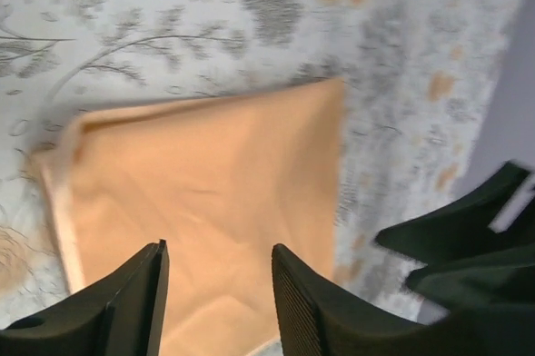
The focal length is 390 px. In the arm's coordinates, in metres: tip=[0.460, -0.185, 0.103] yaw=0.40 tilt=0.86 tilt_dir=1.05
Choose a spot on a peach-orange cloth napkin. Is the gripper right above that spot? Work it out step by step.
Peach-orange cloth napkin: at (205, 174)
Spot straight below the gripper: (106, 185)
Gap right in the image ≈ 0.071 m
Gap up in the image ≈ -0.010 m (as if seen from straight overhead; perspective puts the point's pixel above the landing spot)
Image right, in the arm's axes = (cos(yaw), sin(yaw)) = (cos(0.40), sin(0.40)) = (0.921, 0.389)
Image up, in the arm's axes = (-sin(yaw), cos(yaw)) = (-0.389, 0.921)
Move = gap right × image right + gap up × image up = 0.071 × (0.921, 0.389) + (-0.010) × (-0.389, 0.921) = (0.069, 0.018) m
Goal = tip + move = (0.460, -0.185) + (0.069, 0.018) = (0.529, -0.167) m
Length of the move = √(0.069² + 0.018²) = 0.071 m
Lined up (within 0.02 m)? 0.071 ≥ 0.02, so no
